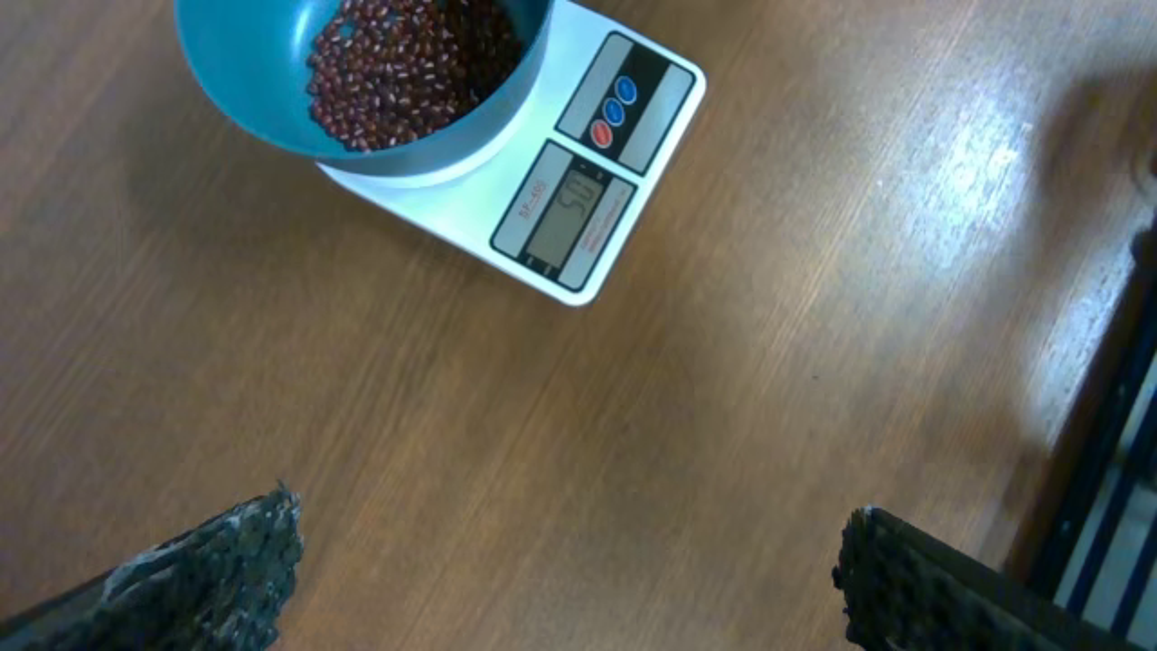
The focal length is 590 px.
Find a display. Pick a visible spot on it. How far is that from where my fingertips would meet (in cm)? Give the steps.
Where the fingertips would meet: at (574, 534), depth ≈ 9.5 cm
Display: at (575, 199), depth ≈ 31.7 cm
Ahead = object depth - fingertip depth = 31.7 - 9.5 = 22.2 cm
Right of the fingertips ≈ -0.1 cm
Down from the fingertips ≈ -10.2 cm
Total distance = √(ahead² + right² + down²) = √(22.2² + (-0.1)² + (-10.2)²) = 24.4 cm
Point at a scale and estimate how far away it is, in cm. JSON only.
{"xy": [536, 205], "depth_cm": 31.5}
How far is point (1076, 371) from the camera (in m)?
0.308
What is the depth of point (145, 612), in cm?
6.3
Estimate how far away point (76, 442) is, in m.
0.328
